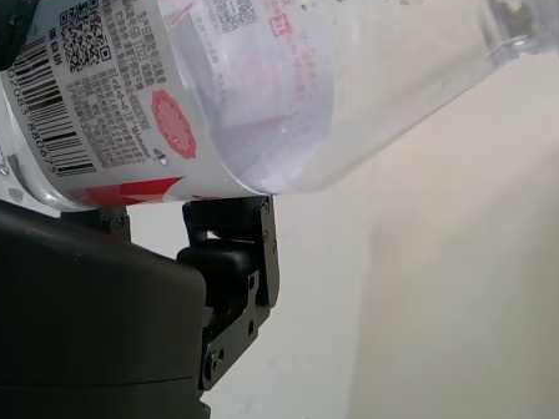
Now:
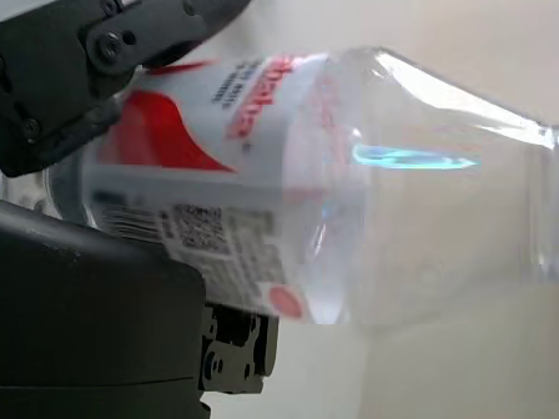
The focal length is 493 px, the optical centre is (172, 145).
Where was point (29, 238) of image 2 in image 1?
on the gripper
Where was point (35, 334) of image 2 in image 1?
on the gripper
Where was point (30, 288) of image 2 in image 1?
on the gripper
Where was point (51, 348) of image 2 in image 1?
on the gripper
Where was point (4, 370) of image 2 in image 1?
on the gripper
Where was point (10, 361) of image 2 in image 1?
on the gripper
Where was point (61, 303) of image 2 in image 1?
on the gripper
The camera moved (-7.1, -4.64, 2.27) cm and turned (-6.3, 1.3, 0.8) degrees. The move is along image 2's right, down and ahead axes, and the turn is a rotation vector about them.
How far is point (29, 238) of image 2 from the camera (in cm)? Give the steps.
Same point in image 1: it moves with the camera, so can't triangulate
Depth ≈ 6.3 cm
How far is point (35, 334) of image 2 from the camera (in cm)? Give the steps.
Same point in image 1: it moves with the camera, so can't triangulate
Depth ≈ 6.3 cm
